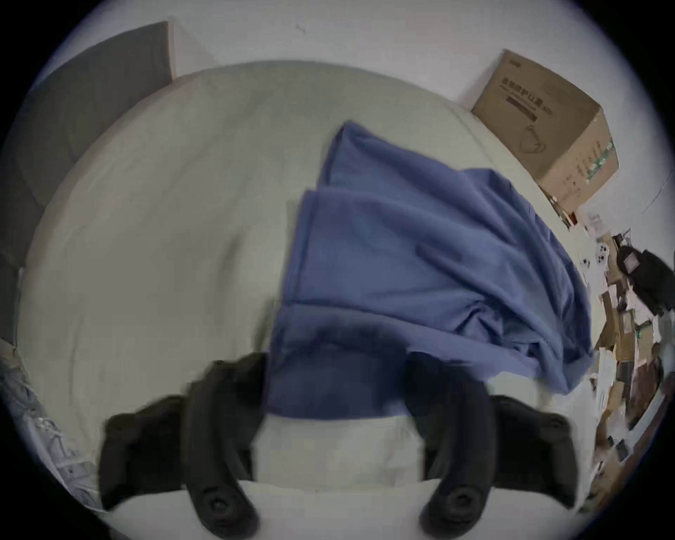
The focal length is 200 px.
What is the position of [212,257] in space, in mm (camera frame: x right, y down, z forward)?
(-85, -9, 119)

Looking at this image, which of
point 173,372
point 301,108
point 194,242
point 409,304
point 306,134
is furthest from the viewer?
point 301,108

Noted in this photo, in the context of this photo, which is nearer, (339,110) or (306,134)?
(306,134)

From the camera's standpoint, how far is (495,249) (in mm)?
183

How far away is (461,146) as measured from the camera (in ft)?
0.993

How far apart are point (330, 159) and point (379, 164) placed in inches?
1.97

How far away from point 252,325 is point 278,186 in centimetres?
11.5

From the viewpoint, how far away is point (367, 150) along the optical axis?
0.616 feet

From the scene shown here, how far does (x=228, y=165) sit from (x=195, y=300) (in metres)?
0.134

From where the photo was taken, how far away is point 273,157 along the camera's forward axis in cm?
17.3

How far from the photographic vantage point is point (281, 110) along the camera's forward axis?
0.742 ft

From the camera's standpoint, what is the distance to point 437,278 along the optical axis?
167 millimetres

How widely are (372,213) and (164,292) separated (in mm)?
169

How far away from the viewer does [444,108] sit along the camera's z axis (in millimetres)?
465

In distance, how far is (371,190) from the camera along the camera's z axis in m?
0.183

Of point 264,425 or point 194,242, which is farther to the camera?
point 194,242

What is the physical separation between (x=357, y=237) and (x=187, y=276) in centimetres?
13.0

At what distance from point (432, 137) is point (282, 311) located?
0.366m

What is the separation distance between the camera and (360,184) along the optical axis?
17.5 centimetres

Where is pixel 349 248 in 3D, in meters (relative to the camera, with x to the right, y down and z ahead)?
(0.010, -0.018, 0.159)

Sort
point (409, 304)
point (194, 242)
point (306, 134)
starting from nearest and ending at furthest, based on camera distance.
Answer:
point (194, 242)
point (409, 304)
point (306, 134)

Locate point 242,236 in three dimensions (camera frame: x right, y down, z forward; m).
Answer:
(-0.068, -0.024, 0.130)

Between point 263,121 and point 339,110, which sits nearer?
point 263,121
